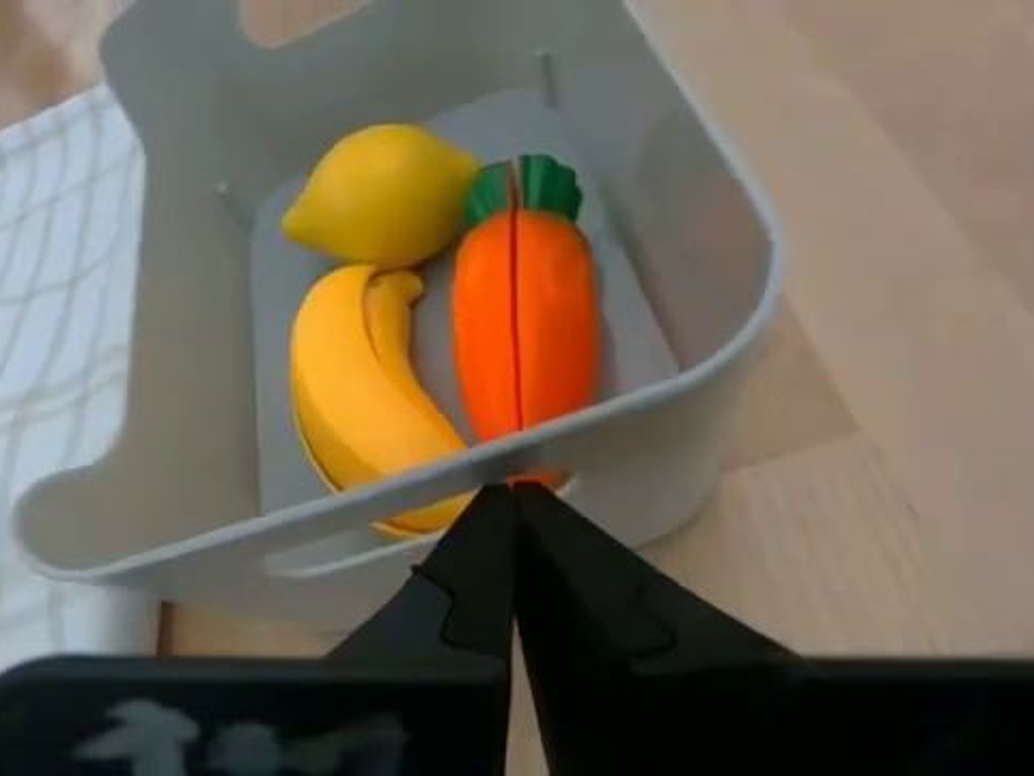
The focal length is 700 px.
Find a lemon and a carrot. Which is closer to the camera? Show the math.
Lemon: pixel (373, 192), depth ≈ 18.7 cm
Carrot: pixel (526, 324), depth ≈ 15.6 cm
Compare the depths: 15.6 < 18.7
Closer: carrot
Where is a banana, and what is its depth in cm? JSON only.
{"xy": [358, 393], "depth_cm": 16.3}
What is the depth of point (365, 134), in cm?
19.3
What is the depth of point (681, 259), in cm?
15.0
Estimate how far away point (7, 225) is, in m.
0.301
